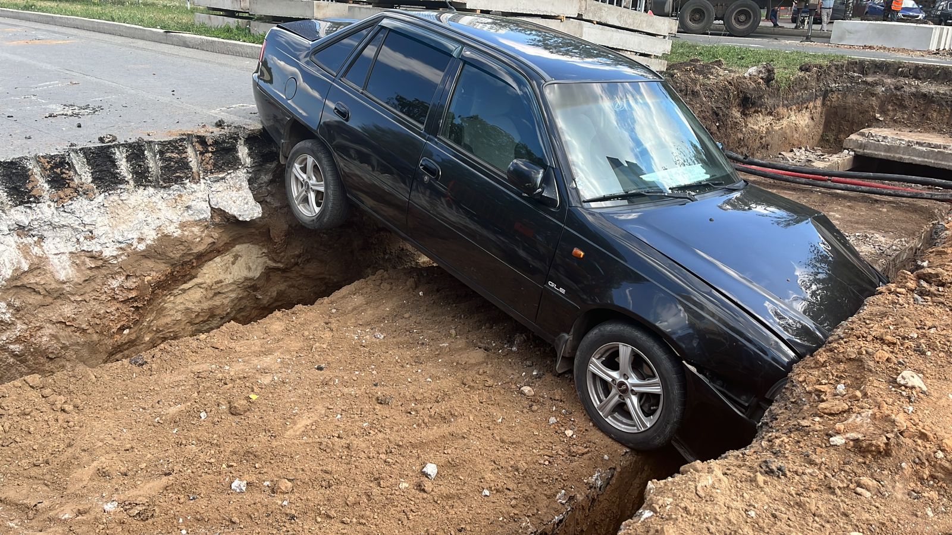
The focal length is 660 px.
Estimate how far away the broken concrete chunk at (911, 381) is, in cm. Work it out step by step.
Edges: (896, 379), (927, 388)
Actual size ≈ 14.6 cm
Size in the image = √((927 − 896)² + (388 − 379)²) = 32 px
Distance = focal length × actual size / size in the image = 660 × 14.6 / 32 = 301.1 cm
